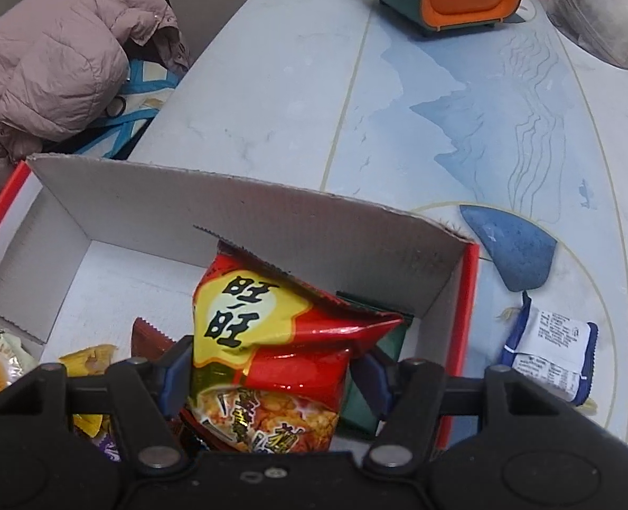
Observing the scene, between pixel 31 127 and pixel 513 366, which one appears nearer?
pixel 513 366

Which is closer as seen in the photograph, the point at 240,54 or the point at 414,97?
the point at 414,97

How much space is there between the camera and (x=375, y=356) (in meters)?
0.116

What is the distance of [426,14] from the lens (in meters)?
0.372

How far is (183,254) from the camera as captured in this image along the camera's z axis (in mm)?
272

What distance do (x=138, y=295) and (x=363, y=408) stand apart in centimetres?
18.1

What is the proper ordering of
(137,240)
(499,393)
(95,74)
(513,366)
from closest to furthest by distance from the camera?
(499,393), (513,366), (137,240), (95,74)

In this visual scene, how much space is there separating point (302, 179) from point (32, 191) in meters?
0.210

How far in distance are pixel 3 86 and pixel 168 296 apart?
29.95 inches

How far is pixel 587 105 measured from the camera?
36.8cm

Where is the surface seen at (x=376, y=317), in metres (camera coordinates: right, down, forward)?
(0.020, 0.020, 0.122)

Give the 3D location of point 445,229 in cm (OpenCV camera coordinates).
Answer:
(5.9, -1.1, 17.0)

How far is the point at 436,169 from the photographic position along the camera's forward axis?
32.3cm

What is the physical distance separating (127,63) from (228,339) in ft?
2.588

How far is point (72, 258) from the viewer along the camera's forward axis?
0.904 feet

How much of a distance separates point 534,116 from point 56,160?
1.436 ft

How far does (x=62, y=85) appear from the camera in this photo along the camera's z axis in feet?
1.947

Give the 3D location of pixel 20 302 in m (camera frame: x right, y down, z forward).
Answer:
(-0.207, 0.035, 0.222)

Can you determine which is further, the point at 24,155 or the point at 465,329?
the point at 24,155

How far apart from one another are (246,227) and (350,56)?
286 millimetres

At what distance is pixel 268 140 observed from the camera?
0.343 metres

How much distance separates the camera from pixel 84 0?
24.32 inches

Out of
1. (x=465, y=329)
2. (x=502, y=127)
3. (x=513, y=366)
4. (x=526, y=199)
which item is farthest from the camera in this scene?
(x=502, y=127)
